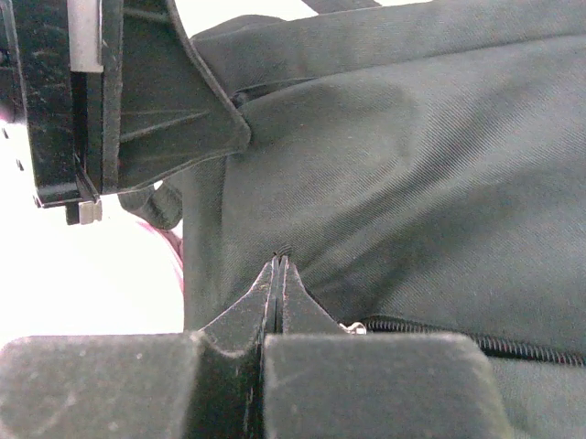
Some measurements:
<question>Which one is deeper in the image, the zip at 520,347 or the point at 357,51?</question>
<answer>the point at 357,51</answer>
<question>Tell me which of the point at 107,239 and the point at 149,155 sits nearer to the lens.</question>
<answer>the point at 149,155</answer>
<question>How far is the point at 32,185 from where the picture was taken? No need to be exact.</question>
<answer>roughly 0.10 m</answer>
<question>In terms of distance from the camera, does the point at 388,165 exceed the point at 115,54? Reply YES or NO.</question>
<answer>YES</answer>
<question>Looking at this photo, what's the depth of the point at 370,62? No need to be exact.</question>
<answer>roughly 0.17 m</answer>
